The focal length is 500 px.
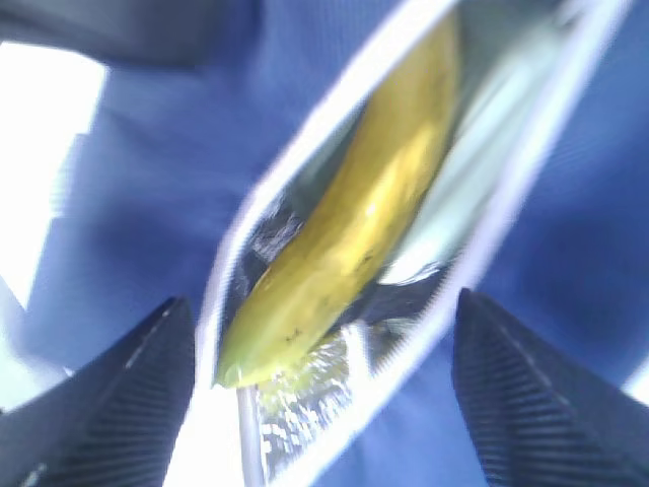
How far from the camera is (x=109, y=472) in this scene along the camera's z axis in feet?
0.25

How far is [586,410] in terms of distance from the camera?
0.238ft

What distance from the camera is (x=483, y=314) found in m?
0.11

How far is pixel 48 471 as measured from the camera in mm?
60

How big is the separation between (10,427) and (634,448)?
0.08 metres

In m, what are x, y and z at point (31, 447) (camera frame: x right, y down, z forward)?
(-0.038, 0.029, 0.064)

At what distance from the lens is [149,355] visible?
9.2 centimetres

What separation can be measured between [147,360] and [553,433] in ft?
0.23

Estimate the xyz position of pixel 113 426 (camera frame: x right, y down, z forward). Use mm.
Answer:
(-33, 31, 78)

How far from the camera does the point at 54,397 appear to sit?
7.9 cm

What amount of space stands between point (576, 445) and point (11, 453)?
0.242 ft

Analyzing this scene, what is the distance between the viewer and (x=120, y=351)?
93 millimetres

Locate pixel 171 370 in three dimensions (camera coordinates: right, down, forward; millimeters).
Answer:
(-32, 30, 104)

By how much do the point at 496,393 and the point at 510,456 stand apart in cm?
1.1

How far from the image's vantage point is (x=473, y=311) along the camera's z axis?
0.357 ft

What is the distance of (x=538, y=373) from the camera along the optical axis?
8.3 cm
